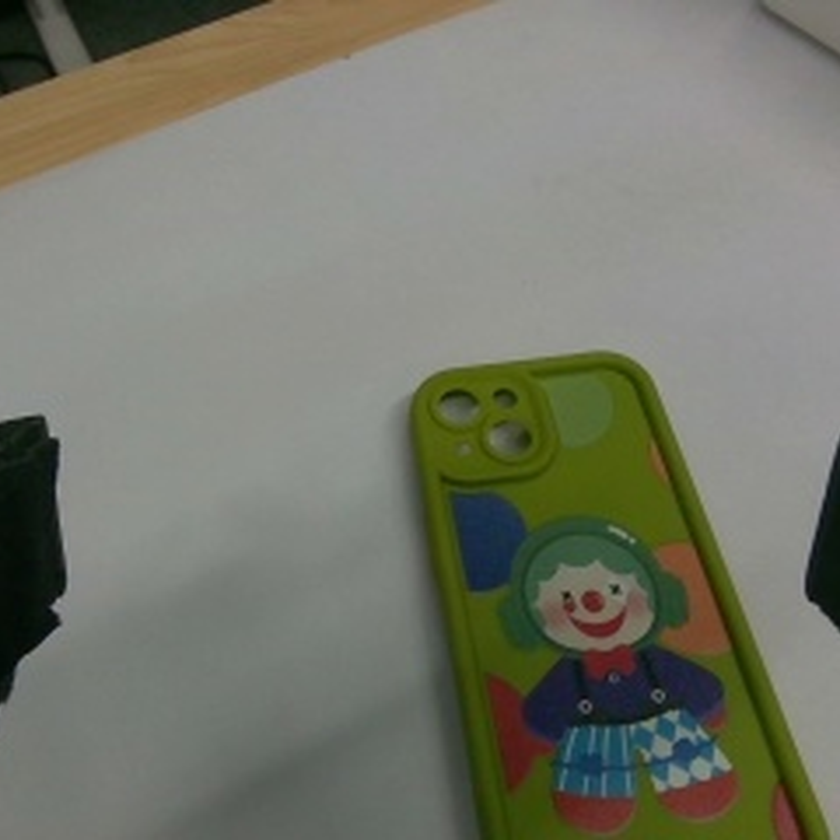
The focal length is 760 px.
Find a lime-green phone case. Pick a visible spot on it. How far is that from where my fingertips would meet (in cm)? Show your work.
Where the fingertips would meet: pixel (429, 471), depth ≈ 11.4 cm
Lime-green phone case: pixel (628, 743), depth ≈ 17.9 cm
Forward = object depth - fingertip depth = 17.9 - 11.4 = 6.5 cm
Right of the fingertips ≈ 5.3 cm
Down from the fingertips ≈ 6.9 cm
Straight-line distance = √(forward² + right² + down²) = √(6.5² + 5.3² + 6.9²) = 10.9 cm
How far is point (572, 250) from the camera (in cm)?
27.7
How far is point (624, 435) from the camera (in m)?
0.224
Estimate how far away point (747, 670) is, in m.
0.186
